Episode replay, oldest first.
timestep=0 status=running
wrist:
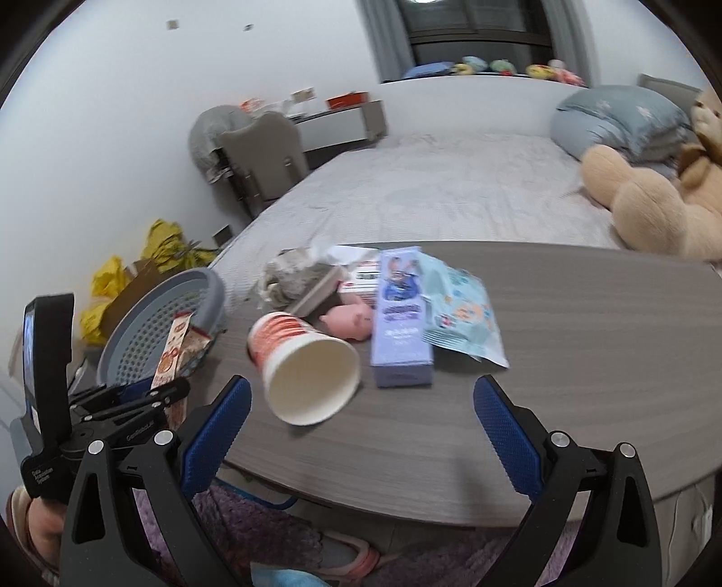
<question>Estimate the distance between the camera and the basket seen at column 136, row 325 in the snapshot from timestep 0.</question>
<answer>0.384 m</answer>
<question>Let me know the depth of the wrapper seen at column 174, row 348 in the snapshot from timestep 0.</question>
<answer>0.214 m</answer>
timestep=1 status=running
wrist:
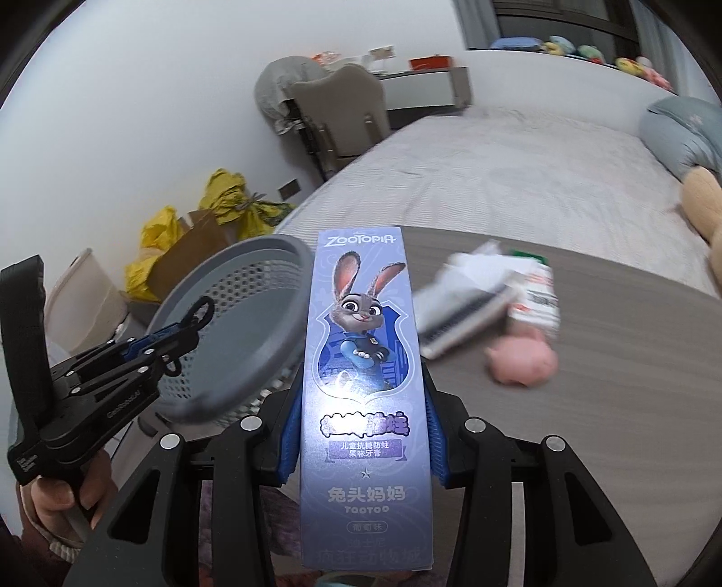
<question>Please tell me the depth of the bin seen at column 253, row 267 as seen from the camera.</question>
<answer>0.390 m</answer>
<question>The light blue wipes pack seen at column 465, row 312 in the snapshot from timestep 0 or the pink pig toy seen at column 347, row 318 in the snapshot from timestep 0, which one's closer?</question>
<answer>the light blue wipes pack</answer>
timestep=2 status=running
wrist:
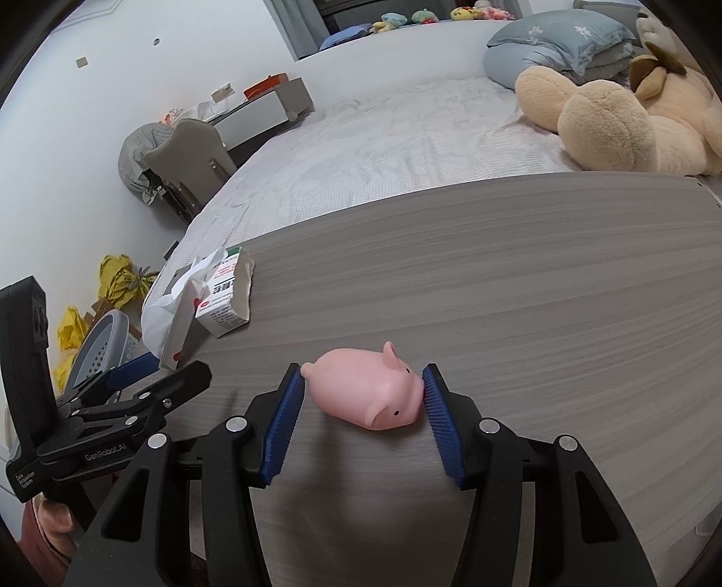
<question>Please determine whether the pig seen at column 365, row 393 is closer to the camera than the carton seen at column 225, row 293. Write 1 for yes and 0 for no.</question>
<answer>1</answer>
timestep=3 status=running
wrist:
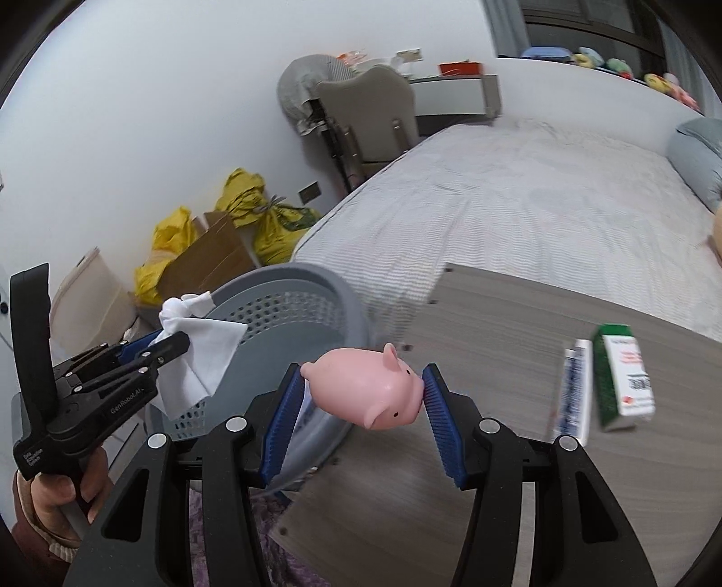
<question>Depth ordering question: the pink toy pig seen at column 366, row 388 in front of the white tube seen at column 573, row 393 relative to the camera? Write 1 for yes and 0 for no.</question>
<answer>1</answer>
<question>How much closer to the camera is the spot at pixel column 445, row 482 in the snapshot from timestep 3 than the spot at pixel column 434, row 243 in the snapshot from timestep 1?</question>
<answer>0.147 m</answer>
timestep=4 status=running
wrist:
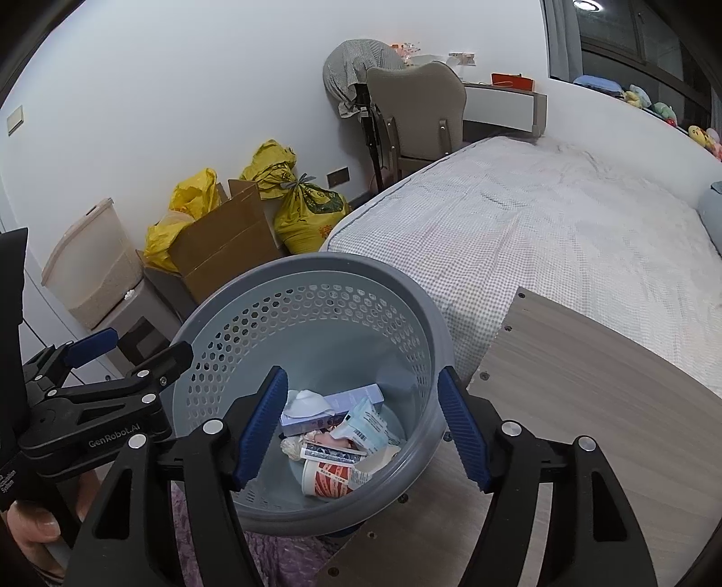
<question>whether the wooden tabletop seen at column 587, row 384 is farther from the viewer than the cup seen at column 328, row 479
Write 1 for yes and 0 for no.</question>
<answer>0</answer>
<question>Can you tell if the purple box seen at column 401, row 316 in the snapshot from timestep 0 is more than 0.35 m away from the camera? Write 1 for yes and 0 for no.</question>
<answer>0</answer>
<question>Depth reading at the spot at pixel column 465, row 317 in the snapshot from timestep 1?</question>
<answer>0.186 m</answer>
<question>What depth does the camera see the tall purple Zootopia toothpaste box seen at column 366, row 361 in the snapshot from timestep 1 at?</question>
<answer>0.100 m</answer>
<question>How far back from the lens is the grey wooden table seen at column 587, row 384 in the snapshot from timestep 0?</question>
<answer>0.160 m</answer>
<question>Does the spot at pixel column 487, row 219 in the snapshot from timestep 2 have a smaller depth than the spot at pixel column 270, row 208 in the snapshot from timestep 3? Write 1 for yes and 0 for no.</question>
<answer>1</answer>
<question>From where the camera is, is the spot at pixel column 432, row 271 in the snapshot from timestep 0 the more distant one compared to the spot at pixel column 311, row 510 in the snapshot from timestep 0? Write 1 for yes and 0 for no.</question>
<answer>0</answer>
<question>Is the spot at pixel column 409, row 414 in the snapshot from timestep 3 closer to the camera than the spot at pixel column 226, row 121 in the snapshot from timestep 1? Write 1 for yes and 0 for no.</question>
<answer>1</answer>
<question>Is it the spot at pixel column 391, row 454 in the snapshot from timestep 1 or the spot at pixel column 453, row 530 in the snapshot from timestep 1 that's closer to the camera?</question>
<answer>the spot at pixel column 391, row 454 in the snapshot from timestep 1</answer>
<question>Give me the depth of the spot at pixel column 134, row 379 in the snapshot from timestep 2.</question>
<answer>0.173 m</answer>
